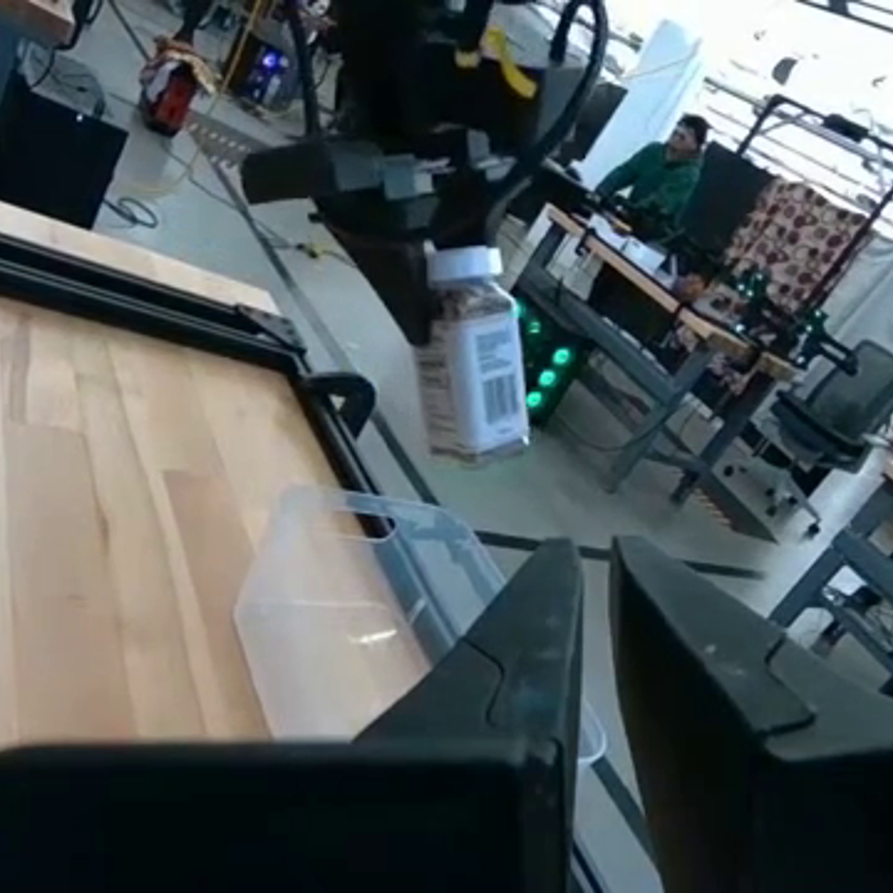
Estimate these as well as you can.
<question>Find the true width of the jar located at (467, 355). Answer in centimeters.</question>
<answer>5.3 centimeters</answer>
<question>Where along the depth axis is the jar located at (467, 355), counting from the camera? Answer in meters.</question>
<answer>0.396 meters</answer>
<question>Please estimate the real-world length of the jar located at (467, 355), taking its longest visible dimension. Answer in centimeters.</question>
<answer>10.4 centimeters</answer>
